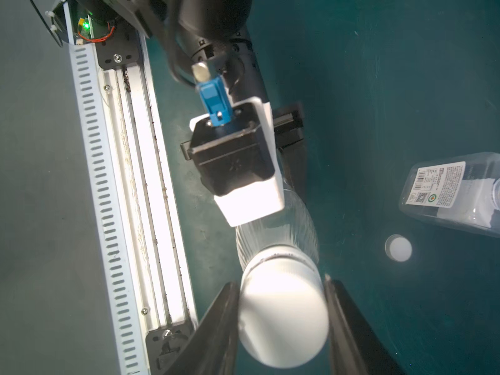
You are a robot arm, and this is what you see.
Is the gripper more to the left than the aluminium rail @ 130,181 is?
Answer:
No.
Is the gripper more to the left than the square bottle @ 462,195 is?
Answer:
Yes.
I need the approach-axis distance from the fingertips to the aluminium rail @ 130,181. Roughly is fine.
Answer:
About 0.25 m, forward only.
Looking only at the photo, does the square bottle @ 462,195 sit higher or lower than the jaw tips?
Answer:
In the photo, the square bottle @ 462,195 appears higher than the jaw tips.
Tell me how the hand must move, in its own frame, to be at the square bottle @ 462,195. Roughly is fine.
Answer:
Measured from the fingertips in the end effector's frame, the square bottle @ 462,195 lies 0.22 m to the right, 0.05 m down and 0.16 m forward.
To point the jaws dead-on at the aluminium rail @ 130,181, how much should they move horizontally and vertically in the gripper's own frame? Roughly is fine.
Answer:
Go 0.25 m to the left and 0.08 m down.
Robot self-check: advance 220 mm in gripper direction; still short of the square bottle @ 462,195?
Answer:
No.
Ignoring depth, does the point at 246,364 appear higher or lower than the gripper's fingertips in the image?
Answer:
In the image, the point at 246,364 appears lower than the gripper's fingertips.
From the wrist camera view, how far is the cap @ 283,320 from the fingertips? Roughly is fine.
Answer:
Approximately 0.01 m.
